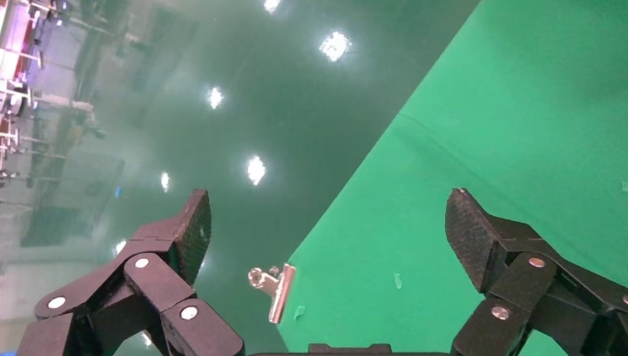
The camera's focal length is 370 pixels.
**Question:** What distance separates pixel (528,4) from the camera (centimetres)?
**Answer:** About 31.1 centimetres.

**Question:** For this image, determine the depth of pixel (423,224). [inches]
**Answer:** About 13.6 inches.

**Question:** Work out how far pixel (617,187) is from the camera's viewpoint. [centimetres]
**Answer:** About 25.5 centimetres.

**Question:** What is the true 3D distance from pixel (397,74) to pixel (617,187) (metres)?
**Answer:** About 0.287 metres.

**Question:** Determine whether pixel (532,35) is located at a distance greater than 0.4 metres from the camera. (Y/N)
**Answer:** N.

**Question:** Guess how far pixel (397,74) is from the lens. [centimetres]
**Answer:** About 48.4 centimetres.

